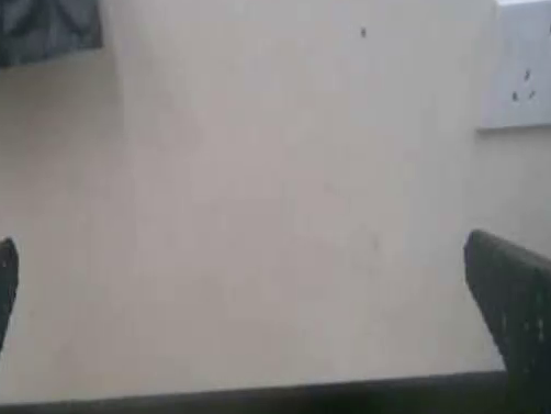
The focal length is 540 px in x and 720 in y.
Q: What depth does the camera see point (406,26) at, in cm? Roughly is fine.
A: Maybe 50 cm.
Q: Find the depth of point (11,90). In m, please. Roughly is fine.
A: Looks like 0.49 m.
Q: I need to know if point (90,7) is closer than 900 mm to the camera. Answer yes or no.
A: Yes
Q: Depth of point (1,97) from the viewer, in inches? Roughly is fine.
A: 19 in or so.
